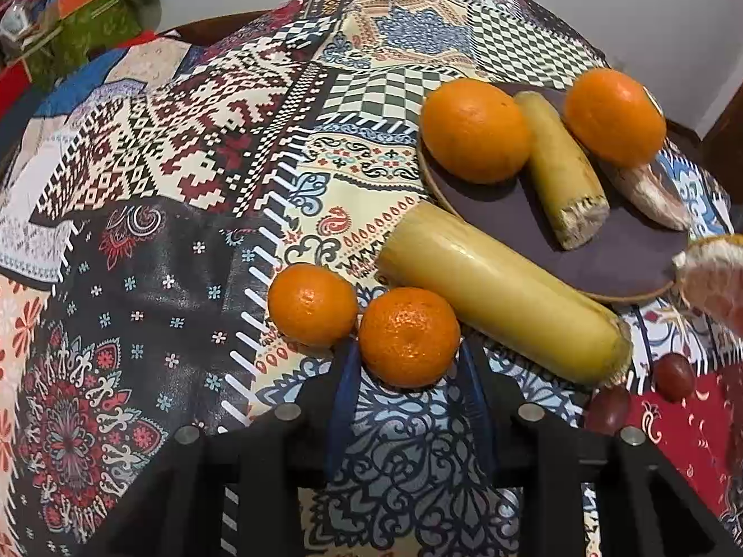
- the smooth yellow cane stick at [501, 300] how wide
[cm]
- 3.4 centimetres
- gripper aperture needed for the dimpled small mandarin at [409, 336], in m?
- 0.035 metres
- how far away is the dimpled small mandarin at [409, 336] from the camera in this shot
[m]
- 0.111 metres
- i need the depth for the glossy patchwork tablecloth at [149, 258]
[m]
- 0.120 metres
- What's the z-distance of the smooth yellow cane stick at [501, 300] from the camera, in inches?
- 4.8 inches
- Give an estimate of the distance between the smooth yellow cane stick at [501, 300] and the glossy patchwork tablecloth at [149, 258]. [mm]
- 150 millimetres
